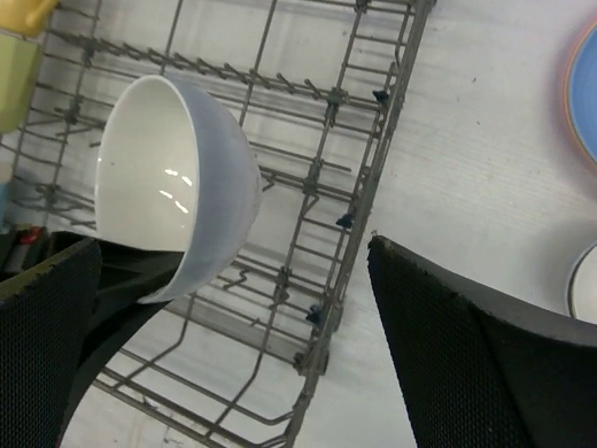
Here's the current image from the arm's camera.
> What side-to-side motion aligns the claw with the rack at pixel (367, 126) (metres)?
right 0.133 m
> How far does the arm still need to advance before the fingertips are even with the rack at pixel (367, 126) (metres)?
approximately 0.254 m
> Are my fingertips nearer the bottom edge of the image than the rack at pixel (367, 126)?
yes
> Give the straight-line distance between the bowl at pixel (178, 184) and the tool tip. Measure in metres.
approximately 0.127 m
